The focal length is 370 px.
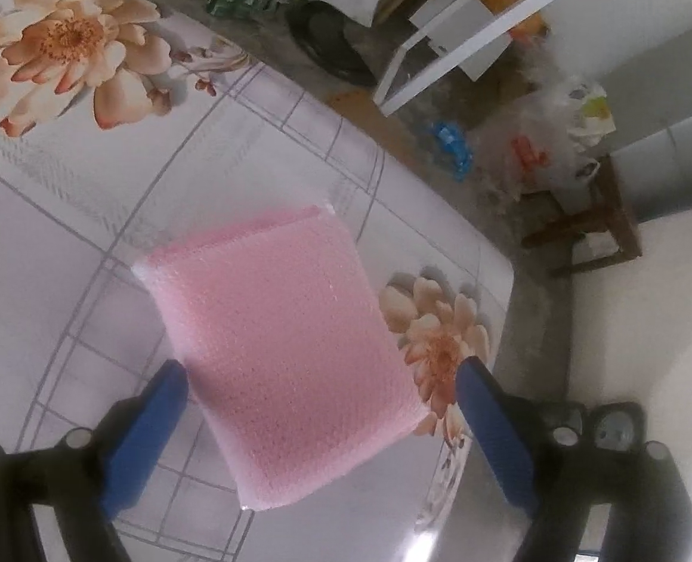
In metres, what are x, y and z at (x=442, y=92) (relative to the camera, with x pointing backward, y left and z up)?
(-1.300, -0.396, 0.748)

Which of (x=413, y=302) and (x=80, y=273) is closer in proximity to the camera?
(x=80, y=273)

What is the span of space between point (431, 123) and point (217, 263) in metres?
1.25

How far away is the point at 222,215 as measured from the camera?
0.485ft

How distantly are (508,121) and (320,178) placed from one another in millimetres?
1278

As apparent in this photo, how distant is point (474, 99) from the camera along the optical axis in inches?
53.54

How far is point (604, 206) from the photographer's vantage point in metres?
1.12

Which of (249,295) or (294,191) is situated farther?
(294,191)

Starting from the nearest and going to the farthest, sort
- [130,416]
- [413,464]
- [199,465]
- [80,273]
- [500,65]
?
1. [130,416]
2. [80,273]
3. [199,465]
4. [413,464]
5. [500,65]

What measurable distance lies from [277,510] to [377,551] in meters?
0.08

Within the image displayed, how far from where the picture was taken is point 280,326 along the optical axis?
5.68 inches

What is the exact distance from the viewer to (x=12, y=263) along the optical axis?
0.09 m

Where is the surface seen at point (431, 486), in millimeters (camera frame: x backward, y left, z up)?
(-207, -57, -133)

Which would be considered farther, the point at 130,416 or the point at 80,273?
the point at 80,273

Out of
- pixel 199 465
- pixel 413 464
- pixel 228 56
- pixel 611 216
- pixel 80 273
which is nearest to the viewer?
pixel 80 273

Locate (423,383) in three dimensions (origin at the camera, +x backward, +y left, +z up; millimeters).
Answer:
(-210, -46, -61)

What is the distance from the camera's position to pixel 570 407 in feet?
3.89

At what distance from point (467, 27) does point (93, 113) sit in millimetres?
1532

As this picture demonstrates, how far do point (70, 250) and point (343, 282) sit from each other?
11.7 centimetres

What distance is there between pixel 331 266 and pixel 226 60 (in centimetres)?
12.5

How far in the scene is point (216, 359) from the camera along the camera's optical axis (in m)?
0.13

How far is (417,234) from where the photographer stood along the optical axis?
0.22 metres

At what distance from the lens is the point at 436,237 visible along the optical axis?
23.5 cm
